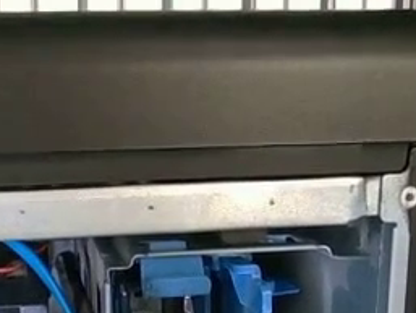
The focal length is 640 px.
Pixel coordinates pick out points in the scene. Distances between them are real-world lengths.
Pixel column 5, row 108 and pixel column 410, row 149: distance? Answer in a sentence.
That's roughly 93 mm.
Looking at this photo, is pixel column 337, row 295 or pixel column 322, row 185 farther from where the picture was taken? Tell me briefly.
Pixel column 337, row 295, I'd say.
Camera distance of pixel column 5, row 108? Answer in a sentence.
It's about 132 mm away.
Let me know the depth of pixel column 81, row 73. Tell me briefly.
137 mm or so.
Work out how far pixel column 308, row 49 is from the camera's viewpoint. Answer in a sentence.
I'd estimate 153 mm.
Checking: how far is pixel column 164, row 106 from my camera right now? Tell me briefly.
Somewhere near 142 mm.
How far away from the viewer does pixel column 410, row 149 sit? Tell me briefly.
Looks like 159 mm.
